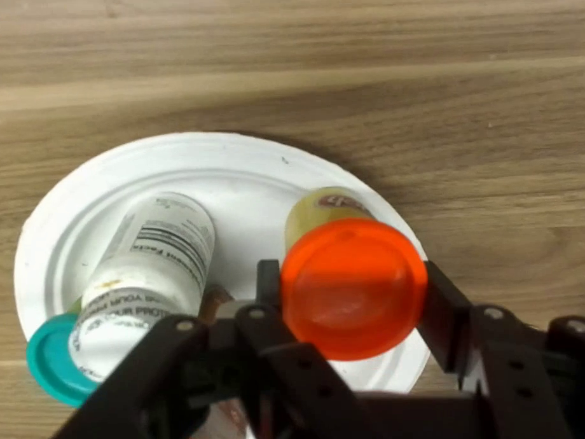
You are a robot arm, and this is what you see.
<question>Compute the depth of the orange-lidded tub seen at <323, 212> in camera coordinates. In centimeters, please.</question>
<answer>around 17.0 cm</answer>
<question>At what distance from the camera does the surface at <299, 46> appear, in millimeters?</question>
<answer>around 199 mm</answer>
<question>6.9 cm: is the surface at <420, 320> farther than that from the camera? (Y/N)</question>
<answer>Y</answer>
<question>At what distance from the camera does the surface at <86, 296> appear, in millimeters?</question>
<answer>around 167 mm</answer>
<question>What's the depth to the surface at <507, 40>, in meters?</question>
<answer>around 0.198 m</answer>
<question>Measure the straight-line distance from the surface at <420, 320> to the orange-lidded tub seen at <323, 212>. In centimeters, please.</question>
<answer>around 5.0 cm</answer>
